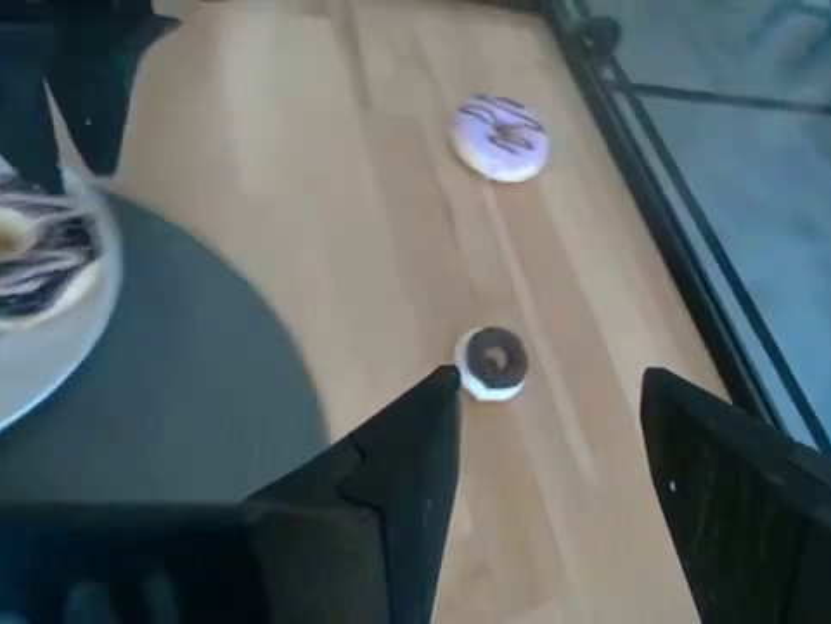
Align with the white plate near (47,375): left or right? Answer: Pretty sure it's left.
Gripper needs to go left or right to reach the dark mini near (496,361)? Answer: Easy: left.
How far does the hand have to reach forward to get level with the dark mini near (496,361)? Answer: 231 mm more.
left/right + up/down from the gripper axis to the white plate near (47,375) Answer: Move 218 mm left and 61 mm down.
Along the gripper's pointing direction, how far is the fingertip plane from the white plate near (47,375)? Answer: Estimated 134 mm.
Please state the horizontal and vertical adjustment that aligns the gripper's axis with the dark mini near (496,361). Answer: Go 12 mm left and 100 mm down.
